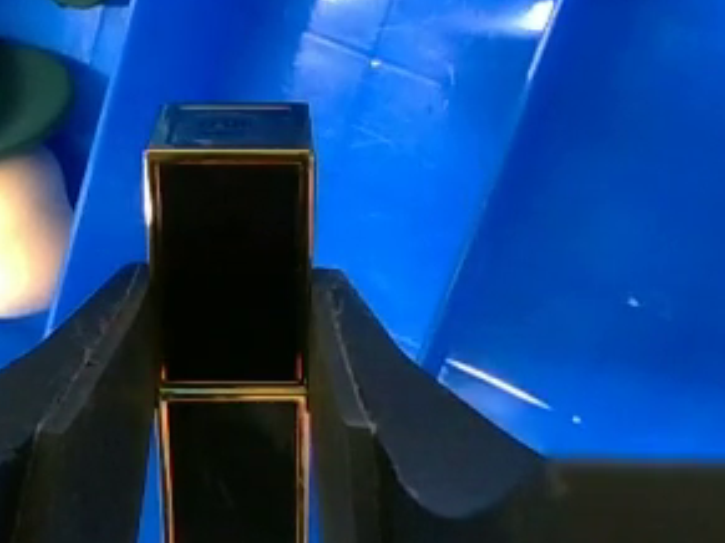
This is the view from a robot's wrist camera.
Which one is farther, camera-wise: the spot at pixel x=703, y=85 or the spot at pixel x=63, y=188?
The spot at pixel x=63, y=188 is further away.

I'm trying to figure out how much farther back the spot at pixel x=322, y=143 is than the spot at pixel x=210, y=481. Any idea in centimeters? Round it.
The gap is 11 cm.

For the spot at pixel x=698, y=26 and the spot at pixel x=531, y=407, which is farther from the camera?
That's the spot at pixel x=531, y=407.

